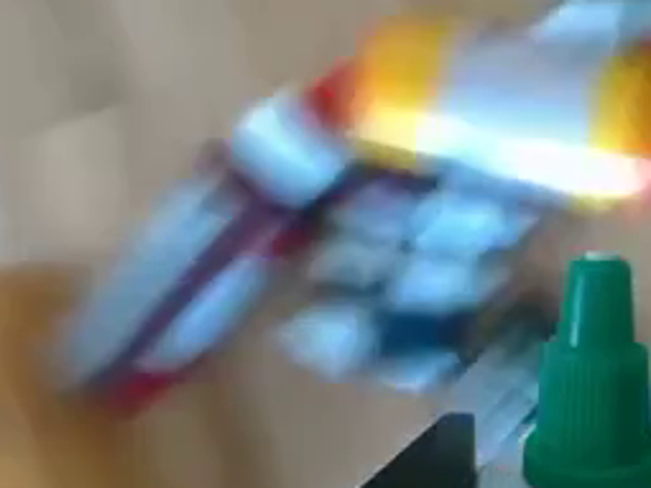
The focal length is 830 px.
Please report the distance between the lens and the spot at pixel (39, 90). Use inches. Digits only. 11.1
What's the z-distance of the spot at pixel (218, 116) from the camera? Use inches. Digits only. 10.1
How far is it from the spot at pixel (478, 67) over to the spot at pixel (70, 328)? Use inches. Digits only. 5.3
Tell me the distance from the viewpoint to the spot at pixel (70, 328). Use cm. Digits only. 24.8
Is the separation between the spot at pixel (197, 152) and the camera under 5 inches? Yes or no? No
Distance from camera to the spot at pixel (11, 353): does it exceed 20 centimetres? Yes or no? Yes
